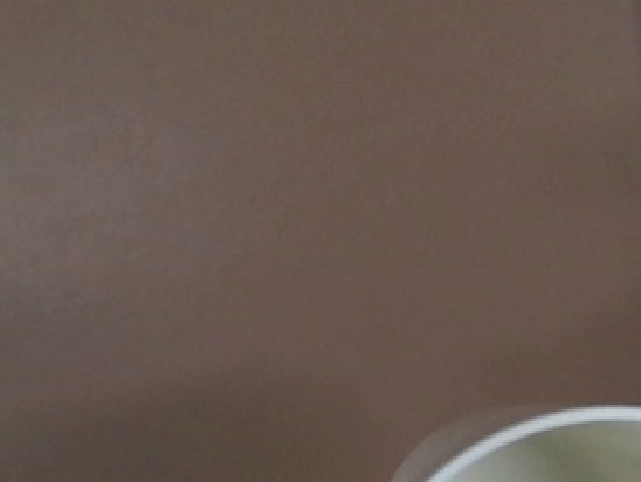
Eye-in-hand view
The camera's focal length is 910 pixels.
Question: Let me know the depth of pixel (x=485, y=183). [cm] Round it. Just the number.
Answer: 35

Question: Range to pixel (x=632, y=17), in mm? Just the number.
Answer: 338

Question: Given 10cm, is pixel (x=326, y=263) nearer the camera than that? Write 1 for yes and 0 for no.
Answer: 0

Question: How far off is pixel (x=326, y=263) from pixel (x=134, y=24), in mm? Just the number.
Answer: 118

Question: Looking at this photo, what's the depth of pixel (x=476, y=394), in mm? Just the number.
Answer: 357

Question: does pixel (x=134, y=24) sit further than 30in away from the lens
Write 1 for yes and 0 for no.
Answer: 0

